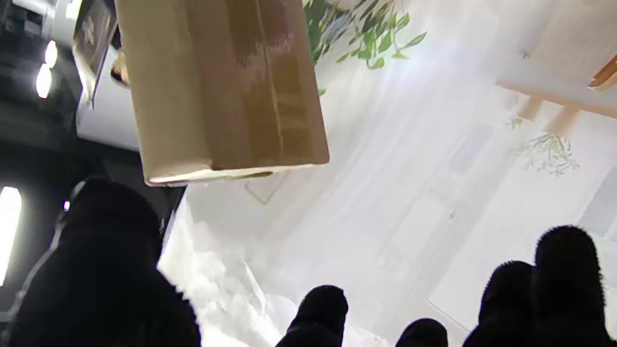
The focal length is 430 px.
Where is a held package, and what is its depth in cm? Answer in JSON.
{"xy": [214, 30], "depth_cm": 18.2}
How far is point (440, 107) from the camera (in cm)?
76.2
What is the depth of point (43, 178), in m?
3.54
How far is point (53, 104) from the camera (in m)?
3.82
